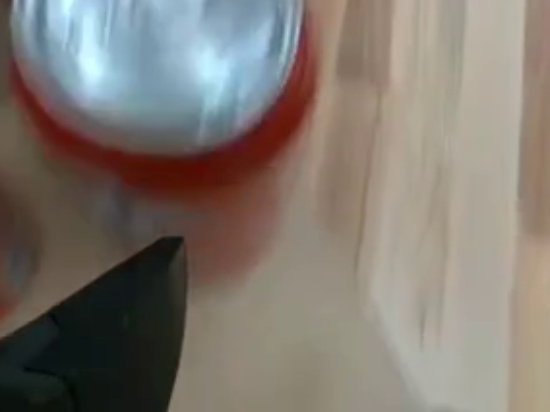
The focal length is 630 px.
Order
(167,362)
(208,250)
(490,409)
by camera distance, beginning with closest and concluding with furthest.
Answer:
(167,362) → (208,250) → (490,409)

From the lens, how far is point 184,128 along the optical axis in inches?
5.03

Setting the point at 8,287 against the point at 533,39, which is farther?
the point at 533,39

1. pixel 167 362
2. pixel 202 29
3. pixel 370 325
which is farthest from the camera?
pixel 370 325

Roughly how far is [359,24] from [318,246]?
0.245m

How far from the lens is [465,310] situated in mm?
377

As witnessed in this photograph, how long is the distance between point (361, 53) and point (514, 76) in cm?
11.0

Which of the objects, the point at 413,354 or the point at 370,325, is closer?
the point at 370,325

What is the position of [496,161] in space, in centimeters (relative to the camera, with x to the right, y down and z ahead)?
(14.9, -3.0, 41.0)

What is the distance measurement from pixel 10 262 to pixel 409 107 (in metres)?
0.286

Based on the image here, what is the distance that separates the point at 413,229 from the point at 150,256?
31.6cm

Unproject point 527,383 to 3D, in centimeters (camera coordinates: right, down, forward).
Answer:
(14.8, 10.4, 36.4)

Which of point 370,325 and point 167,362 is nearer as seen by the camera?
point 167,362

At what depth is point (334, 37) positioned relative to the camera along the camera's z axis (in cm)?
42.0

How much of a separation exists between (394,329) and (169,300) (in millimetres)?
295

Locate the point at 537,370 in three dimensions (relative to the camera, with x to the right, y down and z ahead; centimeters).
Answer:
(15.5, 9.7, 36.7)

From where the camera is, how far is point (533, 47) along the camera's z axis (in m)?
0.433

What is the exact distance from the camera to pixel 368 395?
0.211m

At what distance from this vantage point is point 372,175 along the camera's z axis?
1.316ft

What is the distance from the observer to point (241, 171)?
142mm

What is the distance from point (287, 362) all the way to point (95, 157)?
0.357 feet

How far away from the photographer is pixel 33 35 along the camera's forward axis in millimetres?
125

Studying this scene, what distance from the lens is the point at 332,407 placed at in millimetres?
209
